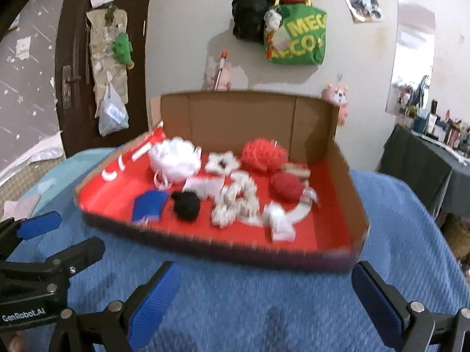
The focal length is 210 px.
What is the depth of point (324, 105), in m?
0.333
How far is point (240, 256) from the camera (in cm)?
19.6
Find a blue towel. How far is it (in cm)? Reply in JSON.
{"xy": [241, 335], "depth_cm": 14.8}
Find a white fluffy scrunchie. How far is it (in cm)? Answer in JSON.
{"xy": [230, 207], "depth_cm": 25.3}
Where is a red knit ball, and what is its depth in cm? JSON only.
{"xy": [288, 186], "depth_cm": 28.5}
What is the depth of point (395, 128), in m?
1.070
